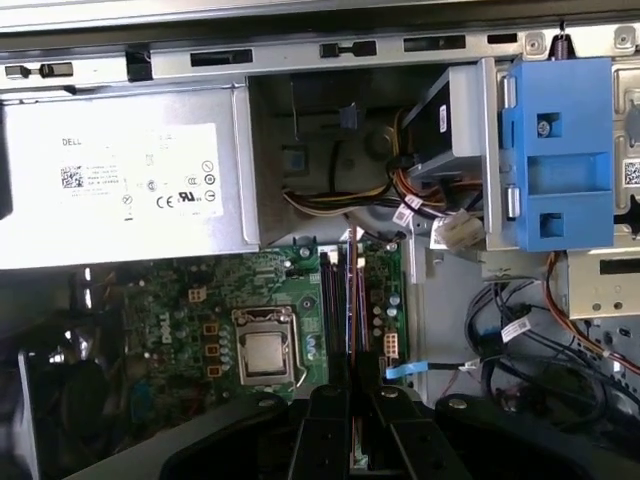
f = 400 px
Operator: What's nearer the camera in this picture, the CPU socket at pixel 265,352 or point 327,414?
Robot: Point 327,414 sits closer.
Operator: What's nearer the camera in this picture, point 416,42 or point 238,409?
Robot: Point 238,409 sits closer.
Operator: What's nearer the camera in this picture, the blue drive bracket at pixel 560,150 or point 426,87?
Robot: The blue drive bracket at pixel 560,150 sits closer.
